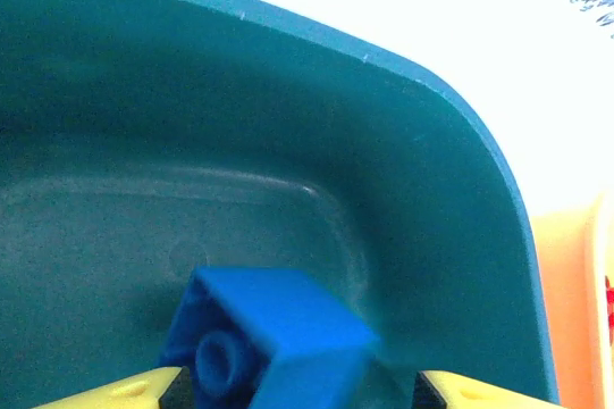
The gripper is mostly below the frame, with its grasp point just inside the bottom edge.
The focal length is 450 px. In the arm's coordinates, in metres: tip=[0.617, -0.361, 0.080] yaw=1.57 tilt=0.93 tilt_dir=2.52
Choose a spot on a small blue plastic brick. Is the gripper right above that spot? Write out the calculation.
Small blue plastic brick: pixel (276, 352)
Going straight down, the gripper lands at: (291, 390)
Gap right in the image ~ -0.007 m
Gap up in the image ~ 0.008 m
Image right, in the arm's axes = (cos(yaw), sin(yaw)) = (cos(1.57), sin(1.57)) = (0.001, 1.000)
Image up, in the arm's axes = (-sin(yaw), cos(yaw)) = (-1.000, 0.001)
Move = gap right * image right + gap up * image up = -0.007 * (0.001, 1.000) + 0.008 * (-1.000, 0.001) = (-0.008, -0.007) m
New position = tip + move = (0.617, -0.361) + (-0.008, -0.007) = (0.609, -0.368) m
Distance to move = sqrt((-0.008)**2 + (-0.007)**2) = 0.011 m
Lined up (within 0.02 m)? 0.011 < 0.02, so yes
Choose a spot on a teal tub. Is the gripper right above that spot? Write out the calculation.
Teal tub: pixel (152, 123)
Going straight down, the gripper lands at: (291, 390)
Gap right in the image ~ -0.028 m
Gap up in the image ~ 0.064 m
Image right, in the arm's axes = (cos(yaw), sin(yaw)) = (cos(1.57), sin(1.57)) = (0.001, 1.000)
Image up, in the arm's axes = (-sin(yaw), cos(yaw)) = (-1.000, 0.001)
Move = gap right * image right + gap up * image up = -0.028 * (0.001, 1.000) + 0.064 * (-1.000, 0.001) = (-0.064, -0.028) m
New position = tip + move = (0.617, -0.361) + (-0.064, -0.028) = (0.553, -0.389) m
Distance to move = sqrt((-0.064)**2 + (-0.028)**2) = 0.070 m
Lined up (within 0.02 m)? 0.070 >= 0.02, so no
